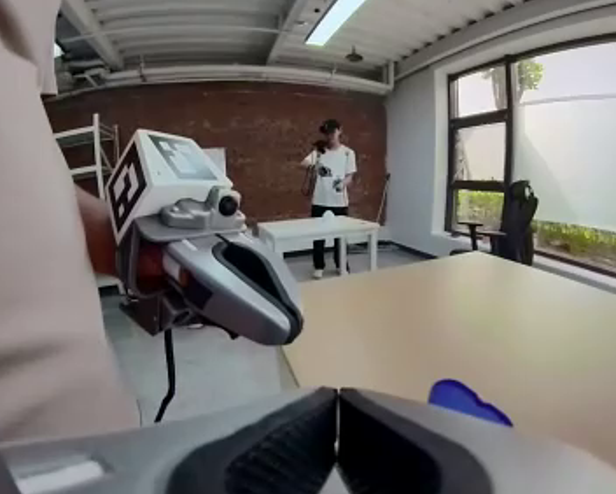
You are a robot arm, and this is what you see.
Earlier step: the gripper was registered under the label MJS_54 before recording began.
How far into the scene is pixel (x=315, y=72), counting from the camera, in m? 3.2
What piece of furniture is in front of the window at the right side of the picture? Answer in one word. Chair
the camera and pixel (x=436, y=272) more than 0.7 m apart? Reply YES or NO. YES
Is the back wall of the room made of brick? Yes, the back wall is made of brick.
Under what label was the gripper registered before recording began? The label MJS_54
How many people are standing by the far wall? There is one person standing by the far wall.
